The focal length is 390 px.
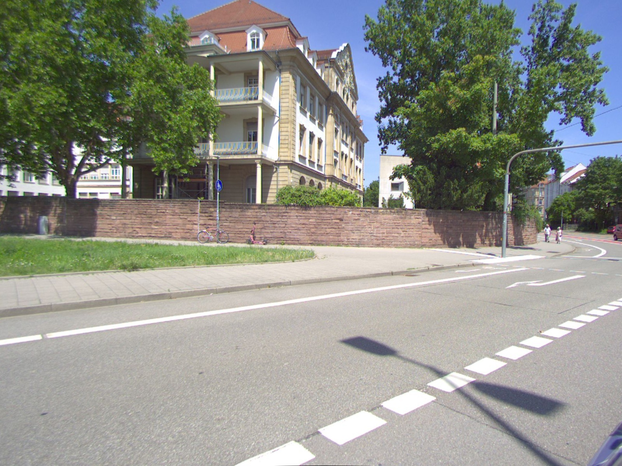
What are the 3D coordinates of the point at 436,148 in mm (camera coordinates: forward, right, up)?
(23495, 7779, 5006)

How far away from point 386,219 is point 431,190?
338cm

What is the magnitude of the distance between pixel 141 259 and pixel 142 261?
2.03m

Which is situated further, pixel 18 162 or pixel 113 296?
pixel 18 162

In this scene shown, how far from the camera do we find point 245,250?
15128 millimetres

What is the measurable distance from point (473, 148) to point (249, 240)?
44.6ft

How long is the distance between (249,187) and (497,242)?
21.0m

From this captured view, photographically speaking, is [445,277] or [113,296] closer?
[113,296]

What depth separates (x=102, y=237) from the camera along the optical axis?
2292 cm

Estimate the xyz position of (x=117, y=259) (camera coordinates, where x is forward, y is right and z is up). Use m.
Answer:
(10.26, -5.04, -0.66)

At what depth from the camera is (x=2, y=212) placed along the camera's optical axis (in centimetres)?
2633

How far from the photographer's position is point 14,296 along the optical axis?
7.19 meters

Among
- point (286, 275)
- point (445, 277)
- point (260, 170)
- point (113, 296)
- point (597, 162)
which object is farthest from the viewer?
point (597, 162)

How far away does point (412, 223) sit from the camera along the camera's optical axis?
2287 centimetres

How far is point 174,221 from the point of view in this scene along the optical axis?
22176 mm

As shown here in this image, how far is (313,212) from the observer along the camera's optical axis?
21641mm

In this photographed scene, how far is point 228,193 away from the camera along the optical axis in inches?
1392

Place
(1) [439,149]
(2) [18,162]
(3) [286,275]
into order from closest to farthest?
1. (3) [286,275]
2. (1) [439,149]
3. (2) [18,162]

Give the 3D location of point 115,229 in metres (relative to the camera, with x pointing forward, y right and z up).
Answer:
(23.28, -11.58, 0.22)

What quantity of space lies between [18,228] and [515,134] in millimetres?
30958

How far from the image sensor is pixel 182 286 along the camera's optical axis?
8528 mm

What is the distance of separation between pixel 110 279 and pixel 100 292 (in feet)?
4.59

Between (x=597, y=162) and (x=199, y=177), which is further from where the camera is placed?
(x=597, y=162)
